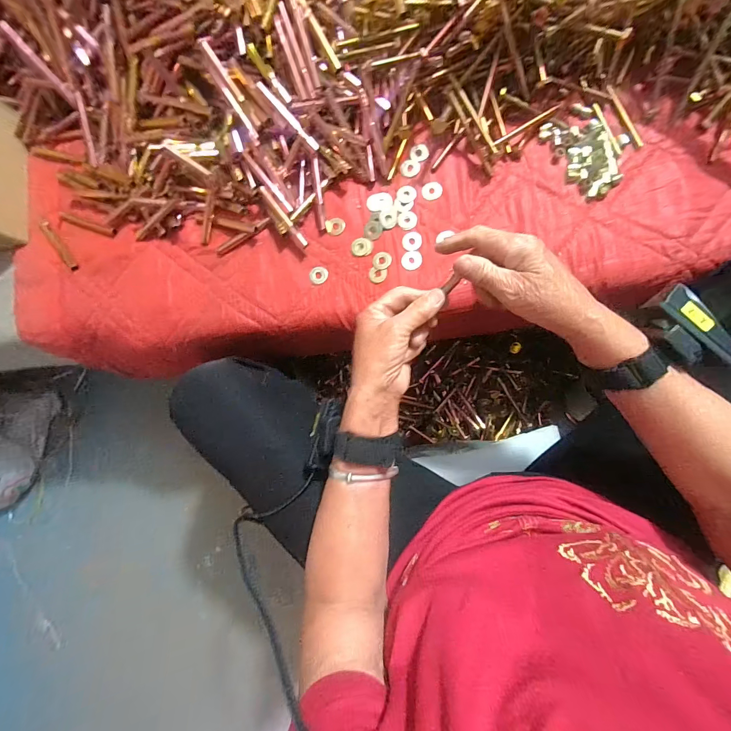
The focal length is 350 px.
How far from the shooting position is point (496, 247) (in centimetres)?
30.0

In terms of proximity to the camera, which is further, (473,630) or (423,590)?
(423,590)

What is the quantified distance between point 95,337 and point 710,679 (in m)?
0.621

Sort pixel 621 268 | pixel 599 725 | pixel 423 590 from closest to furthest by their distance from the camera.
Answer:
pixel 599 725 → pixel 423 590 → pixel 621 268

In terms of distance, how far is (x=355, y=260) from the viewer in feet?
1.372

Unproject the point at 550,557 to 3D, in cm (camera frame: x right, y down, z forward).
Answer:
(14.4, 14.8, 27.4)

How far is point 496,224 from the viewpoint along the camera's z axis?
1.311ft

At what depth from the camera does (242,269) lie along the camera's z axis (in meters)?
0.427

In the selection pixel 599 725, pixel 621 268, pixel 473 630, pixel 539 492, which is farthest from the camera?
pixel 621 268

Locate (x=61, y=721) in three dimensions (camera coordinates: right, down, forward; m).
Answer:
(-0.798, 0.931, 0.933)

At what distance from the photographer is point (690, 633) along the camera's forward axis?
19.6 cm

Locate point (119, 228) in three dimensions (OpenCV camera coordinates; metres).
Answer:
(-0.315, -0.177, 0.446)

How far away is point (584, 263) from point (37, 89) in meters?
0.707

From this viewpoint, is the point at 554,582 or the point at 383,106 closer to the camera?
the point at 554,582

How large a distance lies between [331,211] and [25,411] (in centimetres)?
94.7

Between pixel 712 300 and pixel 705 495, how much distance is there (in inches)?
8.71

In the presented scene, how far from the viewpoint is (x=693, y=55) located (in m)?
0.357

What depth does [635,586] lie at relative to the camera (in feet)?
0.746

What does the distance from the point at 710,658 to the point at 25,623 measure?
4.515ft

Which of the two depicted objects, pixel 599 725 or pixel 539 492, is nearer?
pixel 599 725

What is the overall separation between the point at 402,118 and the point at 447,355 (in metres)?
0.382

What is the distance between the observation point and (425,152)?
0.414 metres

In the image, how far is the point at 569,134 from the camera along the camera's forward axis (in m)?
0.389
